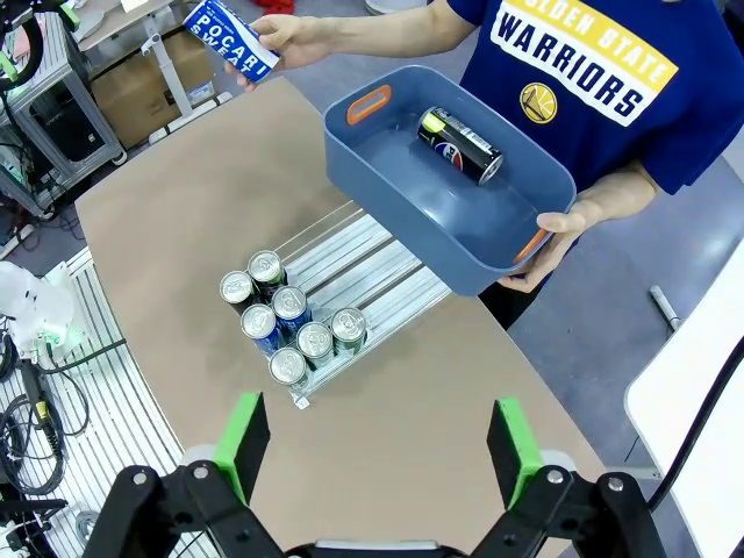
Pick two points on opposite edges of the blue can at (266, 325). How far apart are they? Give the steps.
Real size ≈ 4.6 cm
Edge pixels: (253, 339), (275, 317)
Size in pixels = √((275 − 253)² + (339 − 317)²) = 31 px
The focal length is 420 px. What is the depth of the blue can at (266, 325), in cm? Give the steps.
Distance = focal length × real size ÷ size in pixels = 420 × 4.6 ÷ 31 = 62.3 cm
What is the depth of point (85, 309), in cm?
85.1
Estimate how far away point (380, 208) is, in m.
0.50
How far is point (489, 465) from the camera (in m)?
0.67
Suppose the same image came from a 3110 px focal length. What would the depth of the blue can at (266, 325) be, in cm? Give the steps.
Distance = focal length × real size ÷ size in pixels = 3110 × 4.6 ÷ 31 = 461.5 cm
